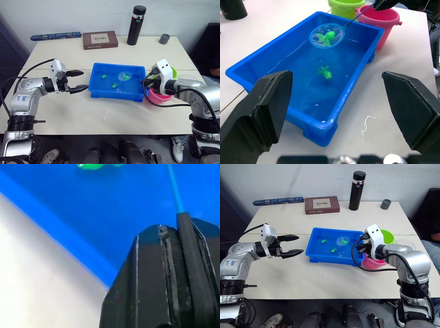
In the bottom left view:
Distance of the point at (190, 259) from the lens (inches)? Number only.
3
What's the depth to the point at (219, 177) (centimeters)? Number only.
22
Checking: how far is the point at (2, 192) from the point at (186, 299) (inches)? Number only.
7
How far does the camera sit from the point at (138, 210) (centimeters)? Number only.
23
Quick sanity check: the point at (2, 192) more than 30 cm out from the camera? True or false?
false
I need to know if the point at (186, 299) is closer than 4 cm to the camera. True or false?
false
